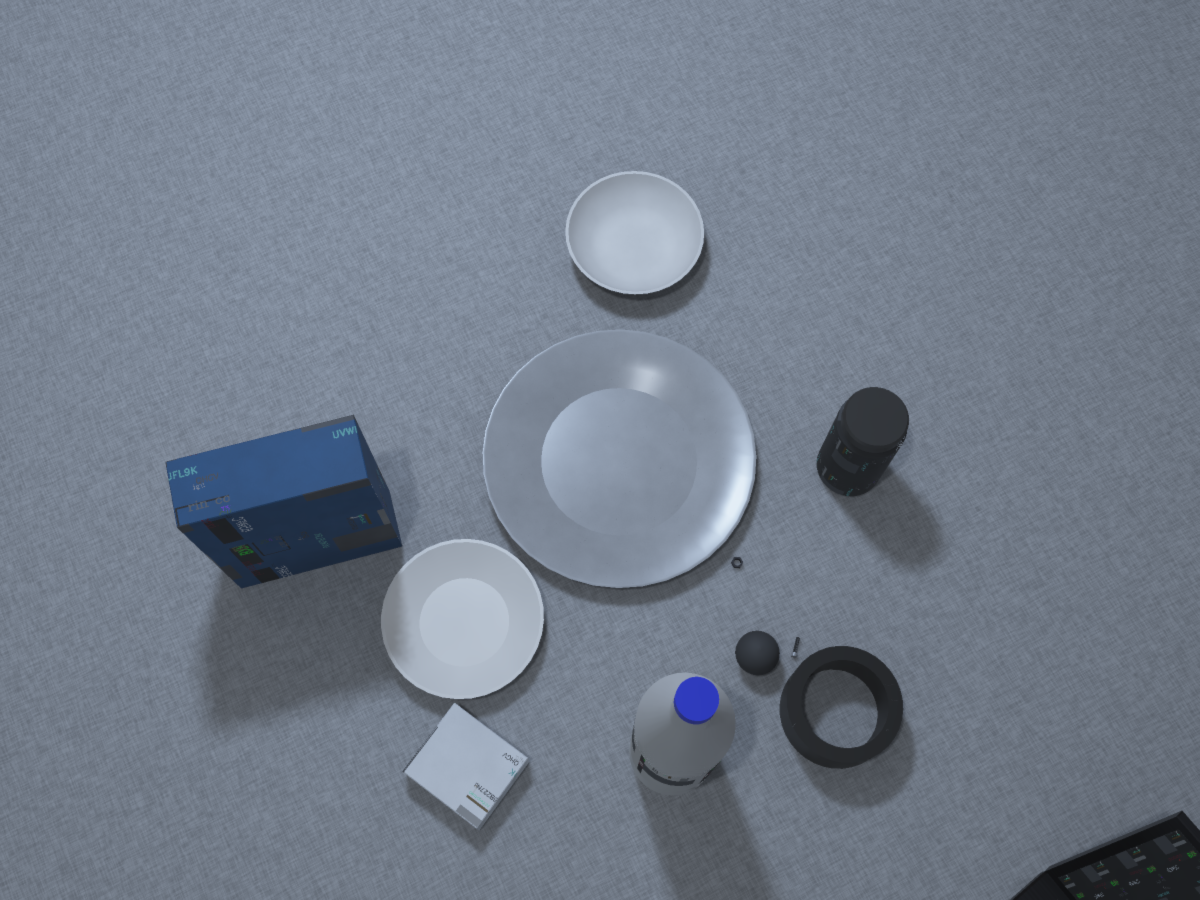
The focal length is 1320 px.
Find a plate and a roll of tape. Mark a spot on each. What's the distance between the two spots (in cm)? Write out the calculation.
Plate: pixel (619, 458), depth: about 126.9 cm
Roll of tape: pixel (877, 686), depth: about 117.3 cm
Gap in the image plane: about 30.4 cm
Depth gap = 126.9 - 117.3 = 9.6 cm
Straight-line distance = sqrt(gap in the image plane^2 + depth gap^2) = sqrt(30.4^2 + 9.6^2) = 31.9 cm
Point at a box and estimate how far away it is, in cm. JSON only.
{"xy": [285, 502], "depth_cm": 105.0}
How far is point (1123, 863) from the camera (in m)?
1.05
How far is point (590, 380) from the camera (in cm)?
129.2
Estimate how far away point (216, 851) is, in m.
1.15
